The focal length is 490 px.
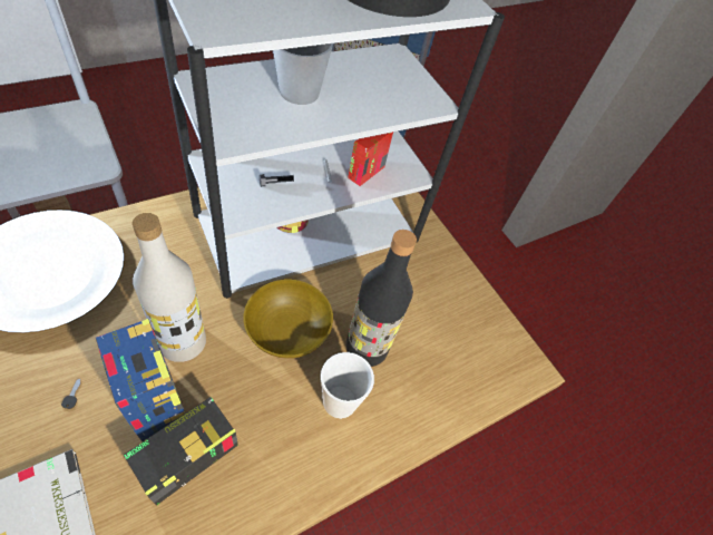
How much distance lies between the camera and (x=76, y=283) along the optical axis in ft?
2.783

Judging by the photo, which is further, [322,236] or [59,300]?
[322,236]

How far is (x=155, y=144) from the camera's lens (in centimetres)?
229.8

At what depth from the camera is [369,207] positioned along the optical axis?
104.1 cm

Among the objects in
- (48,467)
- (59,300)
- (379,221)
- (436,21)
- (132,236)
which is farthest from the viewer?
(379,221)

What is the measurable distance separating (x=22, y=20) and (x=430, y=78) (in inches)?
53.00

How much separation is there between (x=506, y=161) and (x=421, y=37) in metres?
0.923

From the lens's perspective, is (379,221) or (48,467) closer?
(48,467)

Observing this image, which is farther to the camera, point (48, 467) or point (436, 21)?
point (48, 467)

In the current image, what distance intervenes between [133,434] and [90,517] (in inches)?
4.50

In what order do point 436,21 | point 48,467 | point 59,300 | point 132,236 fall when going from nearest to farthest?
point 436,21, point 48,467, point 59,300, point 132,236

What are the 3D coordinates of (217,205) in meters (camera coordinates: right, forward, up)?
(-0.193, 0.685, 0.086)

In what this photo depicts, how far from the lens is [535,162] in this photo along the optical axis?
2.617 meters

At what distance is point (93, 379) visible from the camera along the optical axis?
0.761 metres

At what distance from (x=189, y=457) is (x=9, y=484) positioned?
23.9 centimetres

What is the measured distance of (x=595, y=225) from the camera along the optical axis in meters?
2.396

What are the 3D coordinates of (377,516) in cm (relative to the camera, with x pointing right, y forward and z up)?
(6.3, 150.3, -76.0)

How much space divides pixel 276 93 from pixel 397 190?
26.3cm

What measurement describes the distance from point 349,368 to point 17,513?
0.472 m

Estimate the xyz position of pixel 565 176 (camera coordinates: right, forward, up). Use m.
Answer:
(0.803, 1.893, 0.349)

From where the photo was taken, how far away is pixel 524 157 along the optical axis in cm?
262.6

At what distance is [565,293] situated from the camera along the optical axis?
6.956ft

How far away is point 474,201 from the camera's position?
7.796 feet
